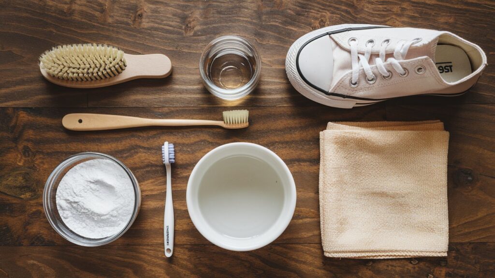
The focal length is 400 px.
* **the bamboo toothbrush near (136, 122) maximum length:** 0.27 meters.
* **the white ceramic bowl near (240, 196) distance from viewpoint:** 0.53 meters.
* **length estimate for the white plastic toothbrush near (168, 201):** 0.16 meters.
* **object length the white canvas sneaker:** 0.29 meters.
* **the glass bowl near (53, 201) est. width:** 0.13 meters.
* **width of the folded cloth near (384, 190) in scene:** 0.18 meters.
